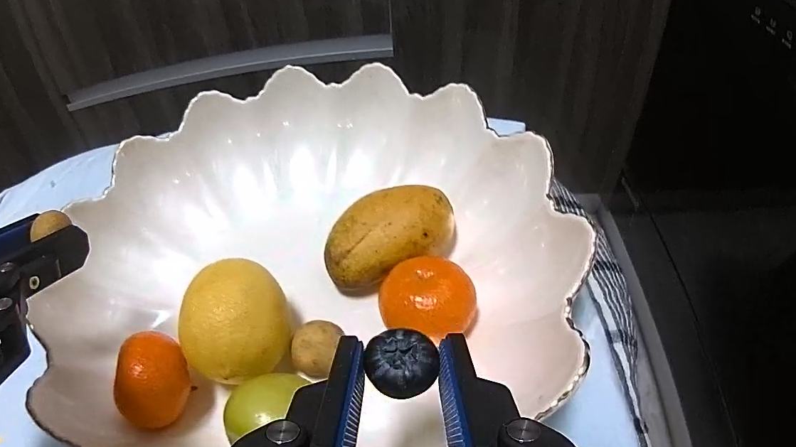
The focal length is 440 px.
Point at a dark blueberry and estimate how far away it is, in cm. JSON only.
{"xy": [399, 360], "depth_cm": 11.6}
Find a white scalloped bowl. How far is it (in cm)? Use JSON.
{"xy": [252, 178], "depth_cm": 28.8}
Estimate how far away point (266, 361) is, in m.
0.18
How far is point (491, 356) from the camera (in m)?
0.20
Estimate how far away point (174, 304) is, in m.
0.24
